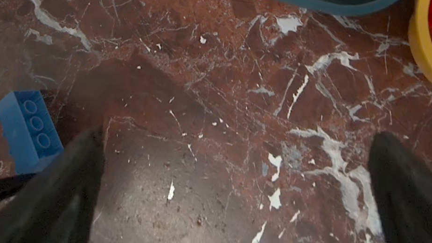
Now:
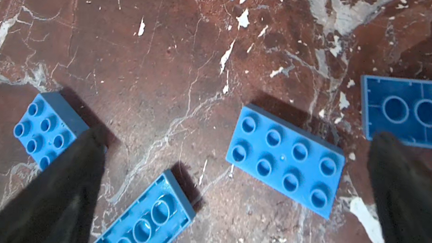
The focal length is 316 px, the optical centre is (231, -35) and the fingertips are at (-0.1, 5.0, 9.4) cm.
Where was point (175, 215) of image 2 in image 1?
out of view
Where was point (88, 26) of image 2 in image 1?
[116, 179]
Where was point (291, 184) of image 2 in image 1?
out of view
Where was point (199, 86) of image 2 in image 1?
out of view
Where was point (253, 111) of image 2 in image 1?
out of view
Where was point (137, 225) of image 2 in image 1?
out of view
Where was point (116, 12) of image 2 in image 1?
[145, 168]
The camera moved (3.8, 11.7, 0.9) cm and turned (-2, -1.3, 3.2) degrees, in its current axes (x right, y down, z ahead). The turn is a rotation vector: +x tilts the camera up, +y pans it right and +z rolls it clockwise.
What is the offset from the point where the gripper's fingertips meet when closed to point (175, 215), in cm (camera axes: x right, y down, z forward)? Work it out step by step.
Same point in image 1: out of view, so can't triangulate
Depth ≈ 20.1 cm
Right of the camera ≈ -3.5 cm
Down from the camera ≈ 14.9 cm
Offset = (right, down, depth) - fingertips = (-3.5, 14.9, 20.1) - (-0.1, 5.0, 9.4) = (-3.4, 9.9, 10.7) cm
Between the fingers? no
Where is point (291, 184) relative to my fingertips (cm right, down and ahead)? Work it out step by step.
Same point in image 1: out of view, so can't triangulate
Depth ≈ 17.9 cm
Right of the camera ≈ 3.5 cm
Down from the camera ≈ 11.6 cm
Offset = (right, down, depth) - fingertips = (3.5, 11.6, 17.9) - (-0.1, 5.0, 9.4) = (3.6, 6.6, 8.5) cm
Between the fingers? no
